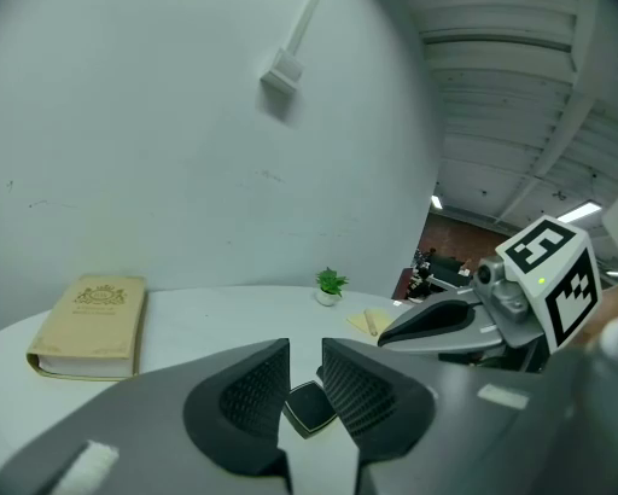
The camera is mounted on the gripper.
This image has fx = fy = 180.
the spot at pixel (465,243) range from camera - 431.9 cm
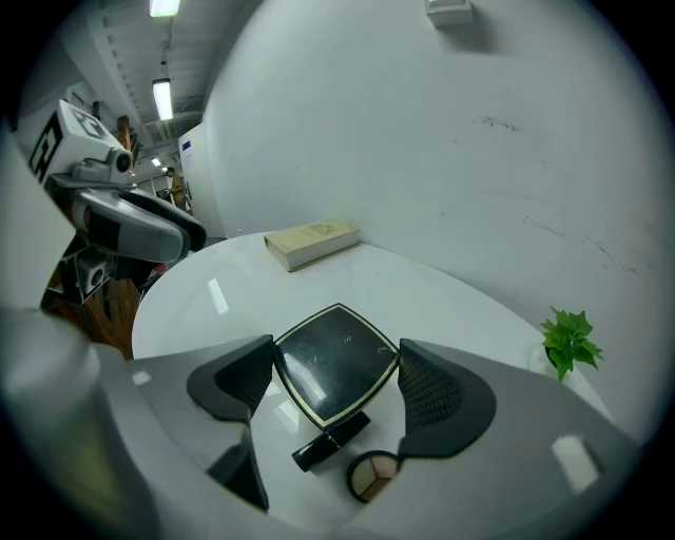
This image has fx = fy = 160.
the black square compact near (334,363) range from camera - 8.6 cm
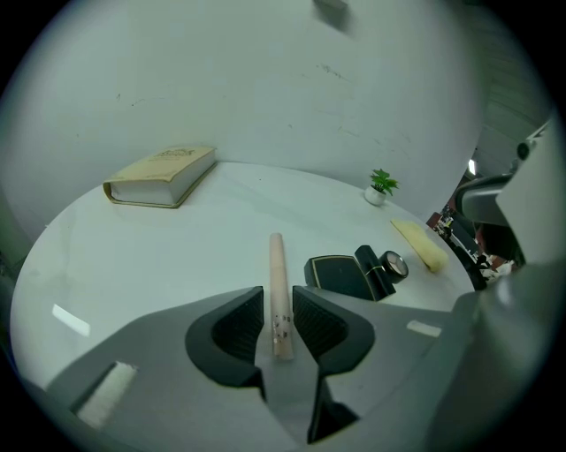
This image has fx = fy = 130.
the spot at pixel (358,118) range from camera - 32.8 cm
